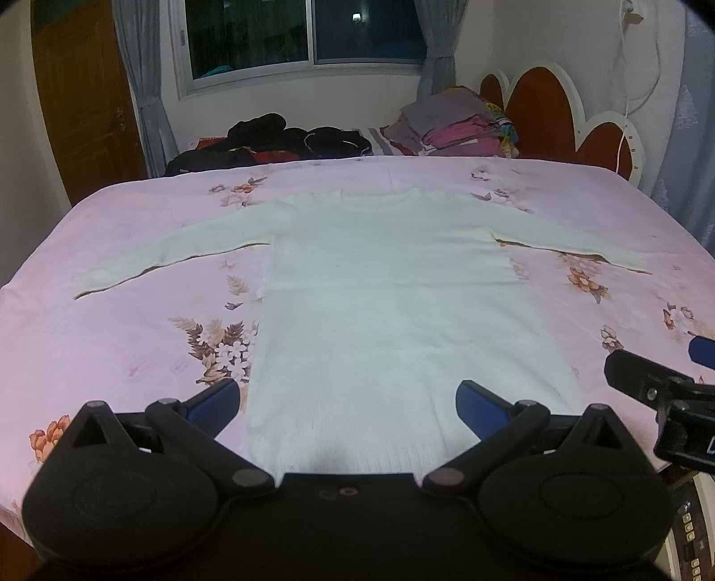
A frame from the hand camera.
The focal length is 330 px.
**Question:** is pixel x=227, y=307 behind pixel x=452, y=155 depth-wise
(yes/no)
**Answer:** no

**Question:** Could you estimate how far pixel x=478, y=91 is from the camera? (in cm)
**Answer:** 187 cm

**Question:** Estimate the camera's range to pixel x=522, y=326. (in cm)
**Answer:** 38 cm

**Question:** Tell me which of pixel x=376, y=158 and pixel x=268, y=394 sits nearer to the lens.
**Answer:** pixel x=268, y=394

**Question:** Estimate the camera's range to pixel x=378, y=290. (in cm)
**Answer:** 44 cm

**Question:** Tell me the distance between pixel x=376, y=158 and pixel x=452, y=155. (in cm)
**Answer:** 88 cm

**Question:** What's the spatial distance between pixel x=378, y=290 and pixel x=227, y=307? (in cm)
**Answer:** 20 cm

